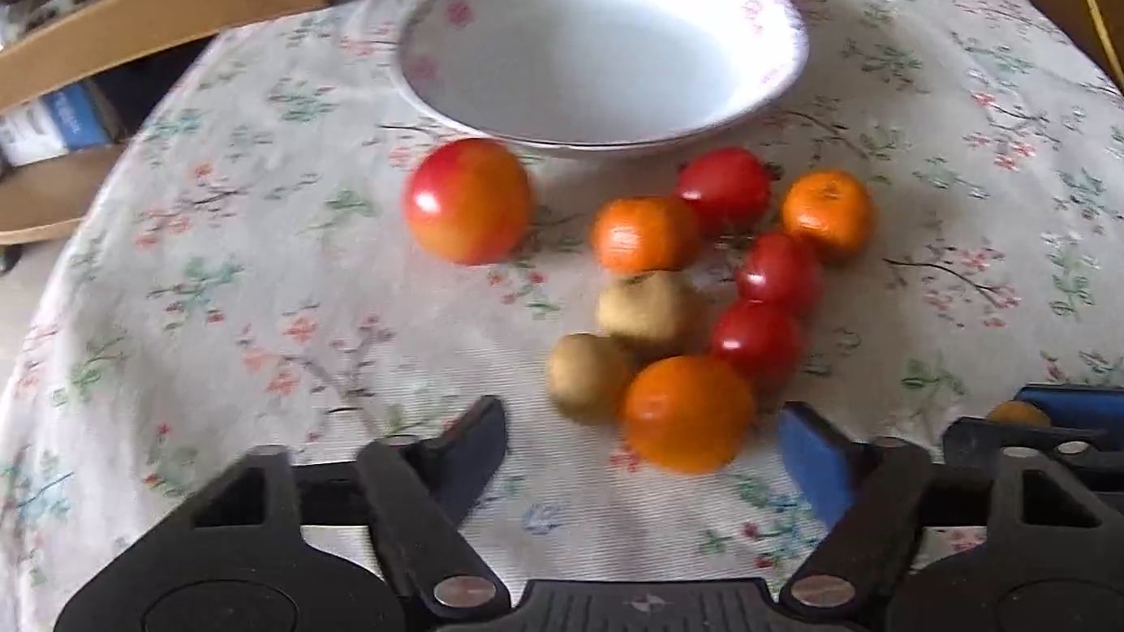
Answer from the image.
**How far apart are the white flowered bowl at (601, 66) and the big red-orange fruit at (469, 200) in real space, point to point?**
12.1 cm

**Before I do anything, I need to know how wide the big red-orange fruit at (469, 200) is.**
4.4 cm

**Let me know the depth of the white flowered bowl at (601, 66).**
27.2 cm

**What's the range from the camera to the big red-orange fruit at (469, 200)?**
18.2 cm

